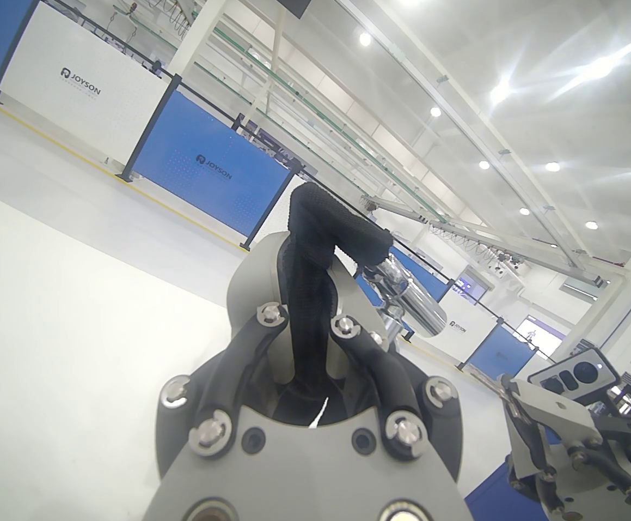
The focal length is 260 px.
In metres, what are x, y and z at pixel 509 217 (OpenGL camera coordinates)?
(4.095, 0.913, -5.420)

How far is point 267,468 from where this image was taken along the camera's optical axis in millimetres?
54

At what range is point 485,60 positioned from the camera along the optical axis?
119.92 inches

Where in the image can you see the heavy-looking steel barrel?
(414, 303)

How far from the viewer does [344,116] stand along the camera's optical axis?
5596 mm

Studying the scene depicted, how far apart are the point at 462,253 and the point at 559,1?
4527 mm

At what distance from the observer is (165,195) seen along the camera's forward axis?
2.90 meters

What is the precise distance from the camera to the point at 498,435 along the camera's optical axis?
246.9 centimetres

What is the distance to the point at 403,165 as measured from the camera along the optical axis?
5.88 metres

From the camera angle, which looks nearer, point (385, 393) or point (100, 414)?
point (385, 393)

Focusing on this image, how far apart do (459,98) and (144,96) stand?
13.000ft

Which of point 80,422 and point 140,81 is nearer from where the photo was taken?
point 80,422

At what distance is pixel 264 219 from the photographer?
308.5 centimetres

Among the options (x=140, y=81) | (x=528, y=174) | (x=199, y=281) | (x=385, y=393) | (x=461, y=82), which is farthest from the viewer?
(x=528, y=174)

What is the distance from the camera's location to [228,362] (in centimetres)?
7.6

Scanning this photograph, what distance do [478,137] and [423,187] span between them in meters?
2.06

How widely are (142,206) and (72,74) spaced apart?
1.44m

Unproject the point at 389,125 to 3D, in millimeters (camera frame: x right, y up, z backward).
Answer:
(1413, 2582, -4935)
